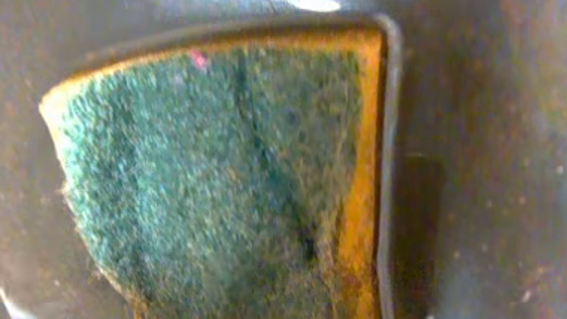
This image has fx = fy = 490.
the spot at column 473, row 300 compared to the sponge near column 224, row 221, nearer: the sponge near column 224, row 221
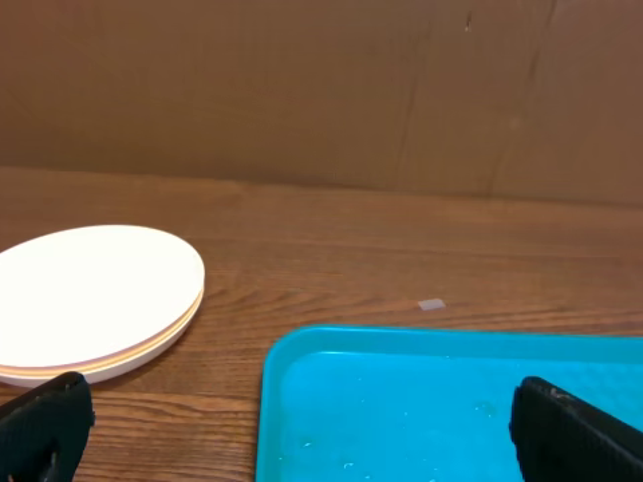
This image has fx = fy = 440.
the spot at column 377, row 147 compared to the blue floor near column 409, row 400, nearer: the blue floor near column 409, row 400
